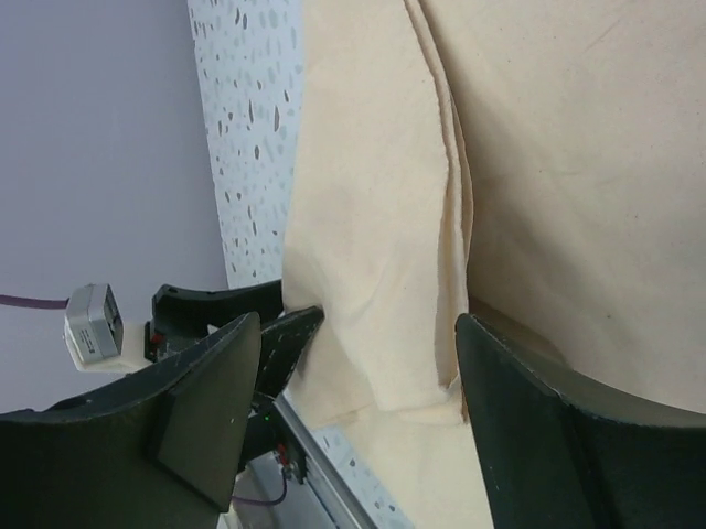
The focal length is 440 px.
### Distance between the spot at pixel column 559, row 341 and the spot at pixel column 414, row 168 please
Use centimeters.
11.7 centimetres.

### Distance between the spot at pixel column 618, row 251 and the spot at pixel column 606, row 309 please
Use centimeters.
2.6 centimetres.

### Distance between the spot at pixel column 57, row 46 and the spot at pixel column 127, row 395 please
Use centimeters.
74.2 centimetres.

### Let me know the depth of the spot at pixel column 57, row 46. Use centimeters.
60.9 centimetres.

